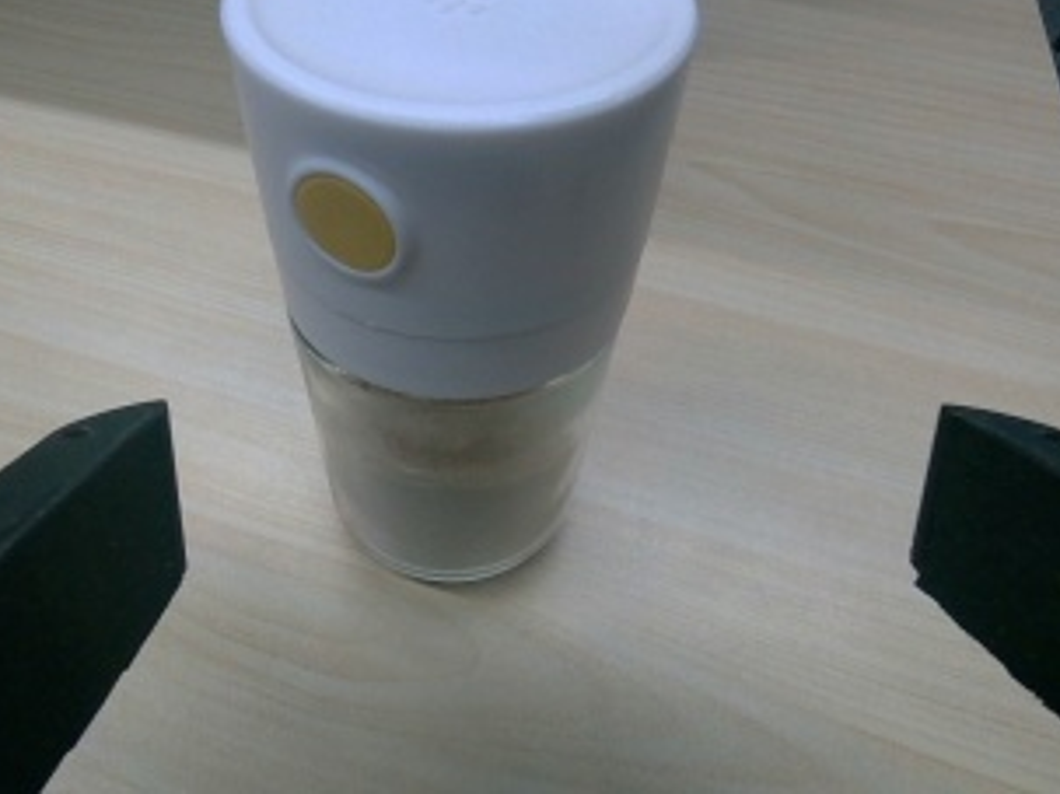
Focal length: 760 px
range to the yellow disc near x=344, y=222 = 0.11m
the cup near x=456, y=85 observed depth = 0.10m
